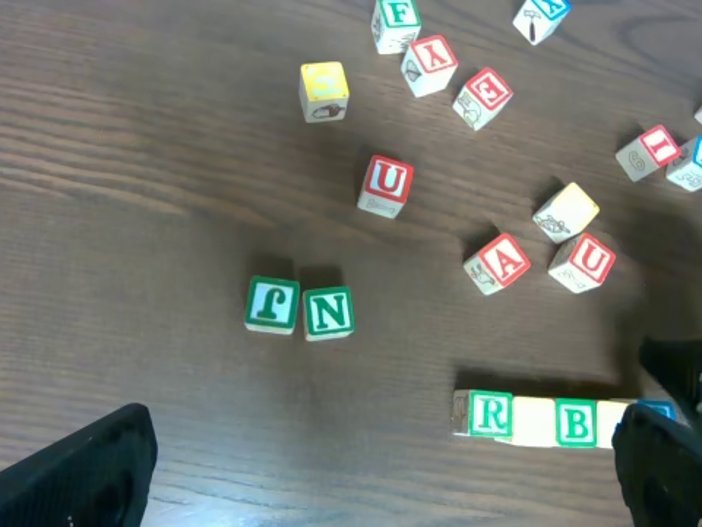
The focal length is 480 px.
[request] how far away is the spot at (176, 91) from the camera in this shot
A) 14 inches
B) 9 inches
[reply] A
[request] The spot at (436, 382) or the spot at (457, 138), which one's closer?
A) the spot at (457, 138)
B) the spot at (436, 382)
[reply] B
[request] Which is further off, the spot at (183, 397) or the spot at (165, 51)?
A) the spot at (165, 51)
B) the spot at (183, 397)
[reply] A
